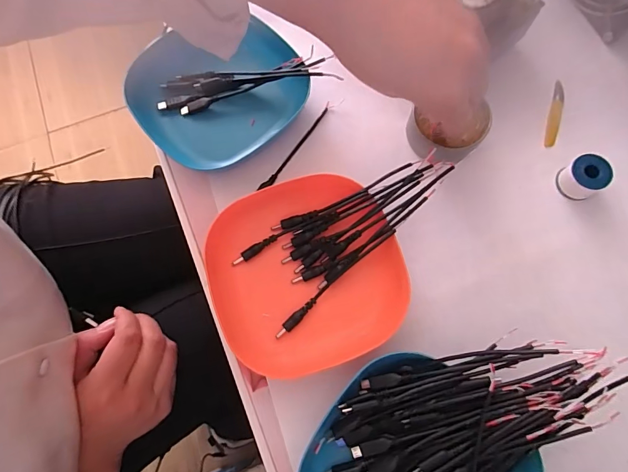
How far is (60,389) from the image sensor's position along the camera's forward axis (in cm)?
27.4

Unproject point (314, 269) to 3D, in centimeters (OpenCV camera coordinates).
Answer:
(0.1, 2.6, 31.3)

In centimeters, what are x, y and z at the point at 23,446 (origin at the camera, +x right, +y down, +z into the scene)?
(-16.8, 12.1, 23.0)

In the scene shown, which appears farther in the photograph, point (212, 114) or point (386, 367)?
point (212, 114)

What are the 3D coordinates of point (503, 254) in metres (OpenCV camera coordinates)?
(0.152, 0.015, 0.319)

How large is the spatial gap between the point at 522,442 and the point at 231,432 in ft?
1.776

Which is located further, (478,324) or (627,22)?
(627,22)

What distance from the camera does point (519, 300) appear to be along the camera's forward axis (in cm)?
30.9

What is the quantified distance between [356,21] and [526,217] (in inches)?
8.34

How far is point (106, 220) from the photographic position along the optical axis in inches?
15.22

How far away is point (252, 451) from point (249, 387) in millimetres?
529

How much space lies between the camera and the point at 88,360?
31.0 cm

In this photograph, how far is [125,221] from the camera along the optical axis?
1.260ft

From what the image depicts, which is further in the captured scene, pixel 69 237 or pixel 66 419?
pixel 69 237

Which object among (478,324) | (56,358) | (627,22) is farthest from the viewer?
(627,22)

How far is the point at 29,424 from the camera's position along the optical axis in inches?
9.33

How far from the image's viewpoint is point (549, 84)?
0.356 m

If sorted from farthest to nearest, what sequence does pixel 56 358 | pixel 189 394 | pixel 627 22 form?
pixel 189 394
pixel 627 22
pixel 56 358

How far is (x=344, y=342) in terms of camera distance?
287 mm

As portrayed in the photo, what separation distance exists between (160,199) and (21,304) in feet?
0.562

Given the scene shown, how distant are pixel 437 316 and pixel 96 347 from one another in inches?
10.59

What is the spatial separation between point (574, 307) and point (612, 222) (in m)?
0.081

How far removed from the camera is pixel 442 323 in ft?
1.001
